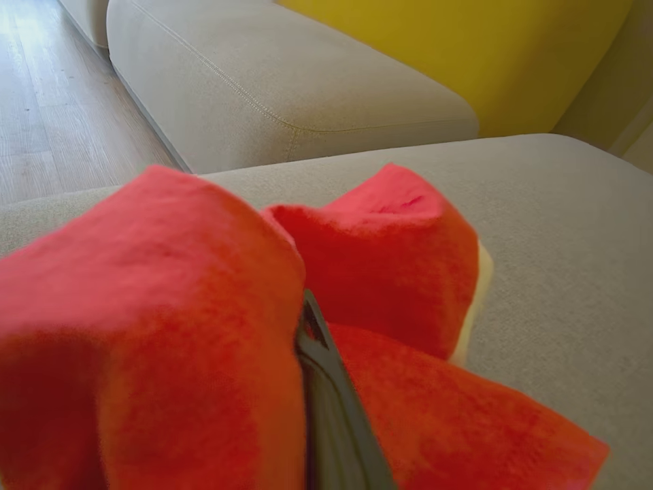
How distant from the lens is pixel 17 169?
74.5 centimetres

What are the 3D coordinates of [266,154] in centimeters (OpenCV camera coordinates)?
(-8.8, -13.3, 49.1)

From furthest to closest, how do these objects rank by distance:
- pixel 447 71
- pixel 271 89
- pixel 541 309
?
pixel 447 71 → pixel 271 89 → pixel 541 309

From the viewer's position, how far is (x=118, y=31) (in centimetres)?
90.9

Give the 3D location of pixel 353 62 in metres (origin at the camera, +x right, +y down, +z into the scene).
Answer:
(0.048, -0.333, 0.626)

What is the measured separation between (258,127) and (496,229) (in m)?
0.341

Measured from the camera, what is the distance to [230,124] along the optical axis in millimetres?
540

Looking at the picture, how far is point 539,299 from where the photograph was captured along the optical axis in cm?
25.1

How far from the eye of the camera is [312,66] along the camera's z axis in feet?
1.857

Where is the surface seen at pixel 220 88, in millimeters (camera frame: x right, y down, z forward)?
(-176, -261, 546)

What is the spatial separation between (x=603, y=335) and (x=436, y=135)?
17.32 inches

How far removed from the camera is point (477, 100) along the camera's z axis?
0.720 metres

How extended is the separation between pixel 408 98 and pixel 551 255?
0.374 metres

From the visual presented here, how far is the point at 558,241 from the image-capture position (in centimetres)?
31.5

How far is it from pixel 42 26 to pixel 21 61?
540 millimetres

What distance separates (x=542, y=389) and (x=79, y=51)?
1.881 meters

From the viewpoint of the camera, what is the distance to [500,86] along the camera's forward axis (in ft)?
2.296

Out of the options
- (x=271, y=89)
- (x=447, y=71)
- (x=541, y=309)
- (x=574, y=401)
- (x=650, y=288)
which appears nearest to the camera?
(x=574, y=401)

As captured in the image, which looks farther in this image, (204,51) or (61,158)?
(61,158)

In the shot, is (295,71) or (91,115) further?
(91,115)

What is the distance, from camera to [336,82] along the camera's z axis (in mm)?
536

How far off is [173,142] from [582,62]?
2.888 feet
